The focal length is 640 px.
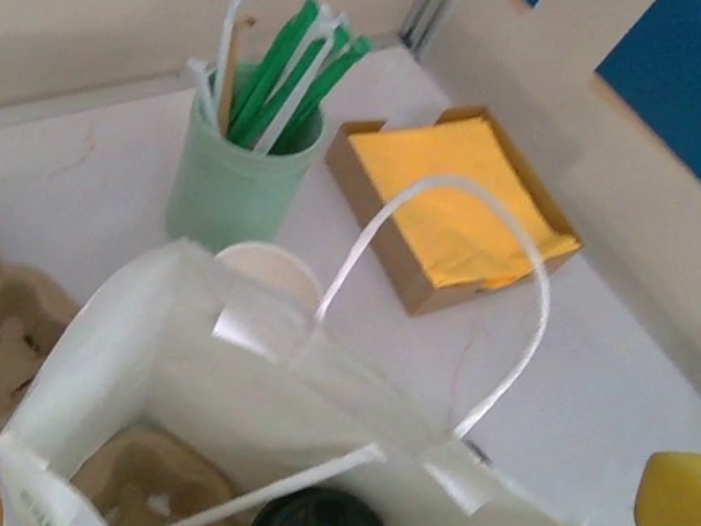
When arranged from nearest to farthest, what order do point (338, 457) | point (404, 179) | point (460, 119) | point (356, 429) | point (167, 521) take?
point (356, 429), point (338, 457), point (167, 521), point (404, 179), point (460, 119)

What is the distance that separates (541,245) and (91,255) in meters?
0.458

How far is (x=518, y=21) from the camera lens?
81.4cm

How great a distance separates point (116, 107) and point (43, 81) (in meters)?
0.075

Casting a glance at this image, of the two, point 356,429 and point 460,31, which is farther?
point 460,31

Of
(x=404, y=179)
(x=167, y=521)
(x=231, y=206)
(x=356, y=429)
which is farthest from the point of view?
(x=404, y=179)

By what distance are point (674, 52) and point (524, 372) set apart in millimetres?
375

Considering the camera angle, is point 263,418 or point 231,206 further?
point 231,206

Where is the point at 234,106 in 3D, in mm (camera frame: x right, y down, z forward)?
(-98, -132, 529)

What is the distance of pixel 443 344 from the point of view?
24.76 inches

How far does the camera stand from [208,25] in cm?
68.9

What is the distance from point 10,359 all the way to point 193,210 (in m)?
0.183

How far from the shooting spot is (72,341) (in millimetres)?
242

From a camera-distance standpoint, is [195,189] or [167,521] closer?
[167,521]

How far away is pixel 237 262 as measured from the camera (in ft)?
1.491

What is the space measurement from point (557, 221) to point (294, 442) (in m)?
0.458

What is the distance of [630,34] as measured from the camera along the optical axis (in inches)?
28.33

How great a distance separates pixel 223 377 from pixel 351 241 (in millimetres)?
326

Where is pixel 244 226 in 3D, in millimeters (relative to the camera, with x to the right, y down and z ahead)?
(-90, -31, 534)

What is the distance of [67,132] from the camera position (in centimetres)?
59.9

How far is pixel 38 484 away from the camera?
209 mm

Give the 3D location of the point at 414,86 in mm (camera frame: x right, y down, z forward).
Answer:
(83, -231, 839)

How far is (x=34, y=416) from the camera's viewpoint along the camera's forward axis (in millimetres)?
230
